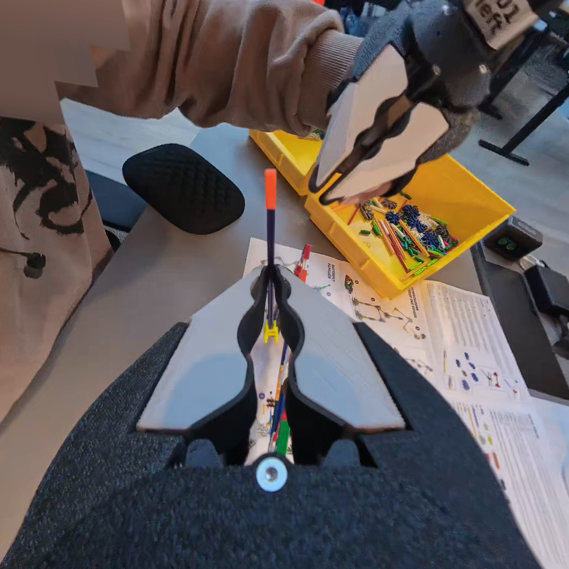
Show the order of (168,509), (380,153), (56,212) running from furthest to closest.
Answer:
(56,212) > (380,153) > (168,509)

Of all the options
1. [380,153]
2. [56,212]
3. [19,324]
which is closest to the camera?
[380,153]

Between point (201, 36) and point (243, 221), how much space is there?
0.213 meters

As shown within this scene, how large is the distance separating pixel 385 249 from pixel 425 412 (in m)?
0.459

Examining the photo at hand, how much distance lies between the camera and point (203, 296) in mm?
345

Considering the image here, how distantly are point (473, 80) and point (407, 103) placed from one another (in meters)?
0.039

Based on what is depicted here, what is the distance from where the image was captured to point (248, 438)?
271 mm

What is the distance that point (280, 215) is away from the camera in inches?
18.43

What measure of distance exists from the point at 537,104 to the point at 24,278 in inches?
248.67

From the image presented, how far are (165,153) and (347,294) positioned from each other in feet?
1.174

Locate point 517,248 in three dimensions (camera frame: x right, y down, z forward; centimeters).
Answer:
(46.0, -6.8, 57.1)

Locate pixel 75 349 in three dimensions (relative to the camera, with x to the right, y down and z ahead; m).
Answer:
(-0.213, 0.067, 0.270)

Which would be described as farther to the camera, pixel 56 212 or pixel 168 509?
pixel 56 212

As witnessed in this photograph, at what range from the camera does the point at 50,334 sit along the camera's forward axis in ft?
0.866

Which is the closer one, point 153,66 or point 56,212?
point 56,212

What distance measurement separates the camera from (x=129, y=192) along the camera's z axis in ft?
1.550

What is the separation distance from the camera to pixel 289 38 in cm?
26.8

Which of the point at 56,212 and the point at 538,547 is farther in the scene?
the point at 538,547

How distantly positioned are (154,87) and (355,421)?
1.278ft

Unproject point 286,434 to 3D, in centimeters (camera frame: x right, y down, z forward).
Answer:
(0.0, 14.2, 25.3)

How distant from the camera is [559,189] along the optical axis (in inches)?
112.05

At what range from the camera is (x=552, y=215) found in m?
2.465

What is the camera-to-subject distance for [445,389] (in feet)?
1.222
